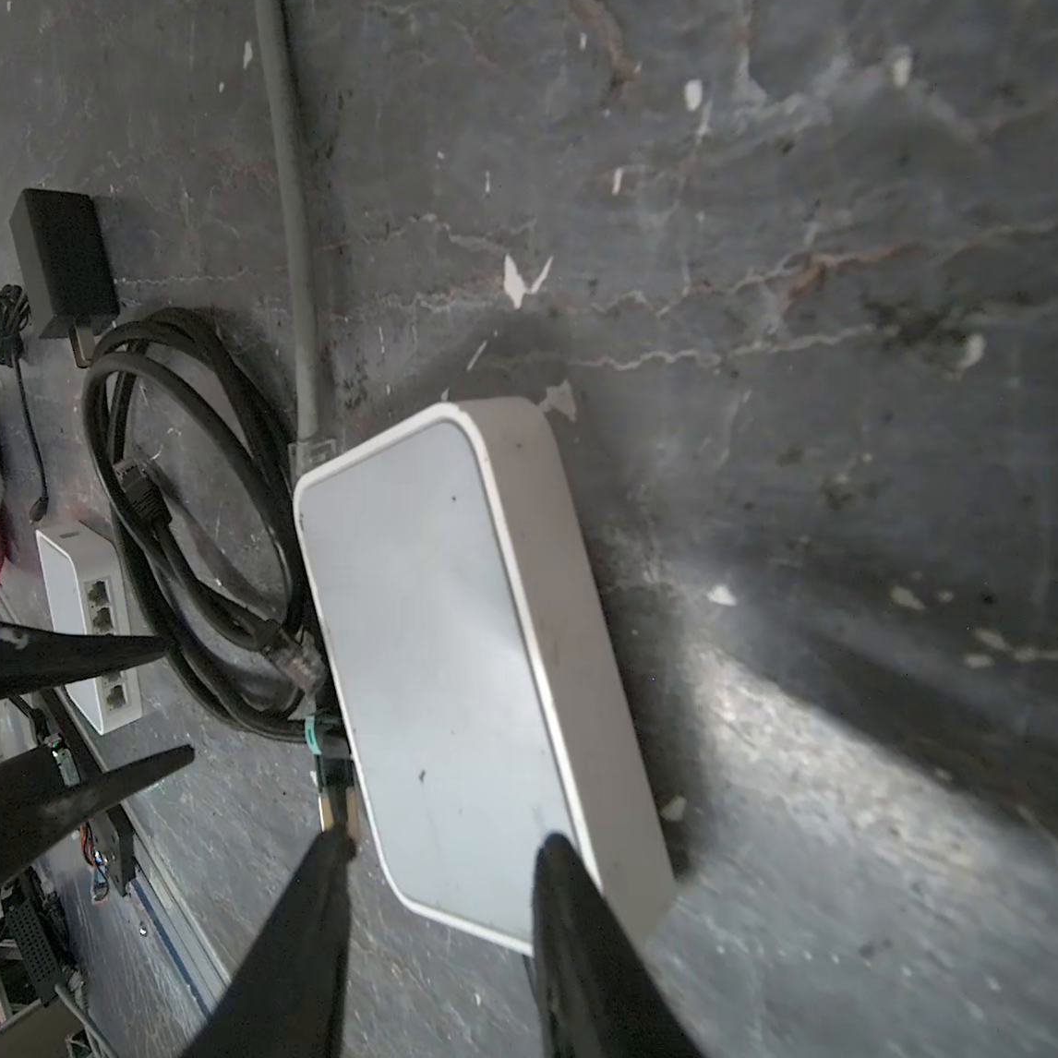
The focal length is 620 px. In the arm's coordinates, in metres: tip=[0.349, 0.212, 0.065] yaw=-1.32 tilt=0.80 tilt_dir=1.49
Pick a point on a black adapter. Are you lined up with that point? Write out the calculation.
Black adapter: at (57, 236)
Spot straight below the gripper: (544, 771)
Offset right in the picture ≈ -0.249 m
Offset up in the picture ≈ 0.113 m
Picture right, in the arm's axes = (cos(yaw), sin(yaw)) = (cos(-1.32), sin(-1.32)) = (0.248, -0.969)
Picture up, in the arm's axes = (-sin(yaw), cos(yaw)) = (0.969, 0.248)
Move = offset right * picture right + offset up * picture up = -0.249 * (0.248, -0.969) + 0.113 * (0.969, 0.248) = (0.048, 0.269) m
New position = tip + move = (0.349, 0.212) + (0.048, 0.269) = (0.397, 0.481) m
Length of the move = sqrt(0.048^2 + 0.269^2) = 0.273 m
Lined up (within 0.02 m)? 0.273 >= 0.02, so no
